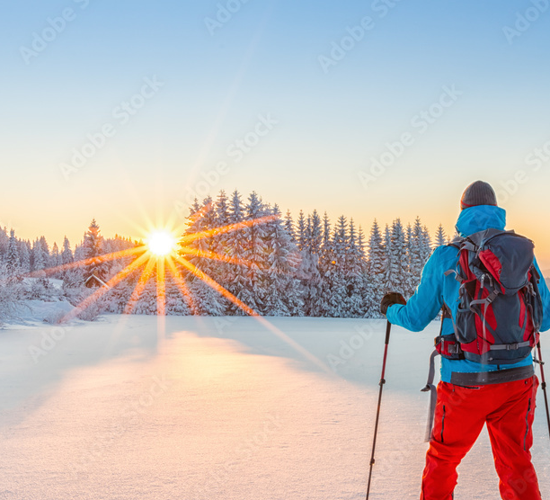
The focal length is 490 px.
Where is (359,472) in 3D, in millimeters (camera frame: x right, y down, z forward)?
(751, 1990, 4270)

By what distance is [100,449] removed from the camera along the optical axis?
5.00 meters

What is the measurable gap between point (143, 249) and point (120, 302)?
281 inches

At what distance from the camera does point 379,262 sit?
48570mm

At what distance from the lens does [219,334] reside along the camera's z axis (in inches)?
843

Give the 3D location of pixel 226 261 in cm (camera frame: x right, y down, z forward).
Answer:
(-386, 106, 4095)

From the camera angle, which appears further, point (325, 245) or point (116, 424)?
point (325, 245)

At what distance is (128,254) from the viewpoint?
4911 cm

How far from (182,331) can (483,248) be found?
21061 millimetres

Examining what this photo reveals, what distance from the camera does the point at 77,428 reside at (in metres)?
5.84

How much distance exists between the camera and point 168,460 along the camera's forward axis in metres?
4.64

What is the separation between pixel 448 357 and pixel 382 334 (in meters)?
19.0

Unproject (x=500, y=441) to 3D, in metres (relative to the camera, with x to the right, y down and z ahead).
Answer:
(1.29, 1.10, 2.70)

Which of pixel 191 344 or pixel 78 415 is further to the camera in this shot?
pixel 191 344

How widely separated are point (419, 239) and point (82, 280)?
38.5 metres

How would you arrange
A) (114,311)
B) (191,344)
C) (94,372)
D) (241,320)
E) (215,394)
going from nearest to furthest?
(215,394) < (94,372) < (191,344) < (241,320) < (114,311)

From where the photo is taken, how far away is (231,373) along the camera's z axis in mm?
10227

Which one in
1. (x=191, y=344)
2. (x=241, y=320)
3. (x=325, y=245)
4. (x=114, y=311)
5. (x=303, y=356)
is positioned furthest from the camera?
(x=325, y=245)

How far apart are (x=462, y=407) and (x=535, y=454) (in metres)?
2.92

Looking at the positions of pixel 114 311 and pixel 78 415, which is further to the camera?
pixel 114 311

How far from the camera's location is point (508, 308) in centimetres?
266

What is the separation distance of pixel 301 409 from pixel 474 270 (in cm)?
467

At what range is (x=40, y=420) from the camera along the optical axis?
245 inches
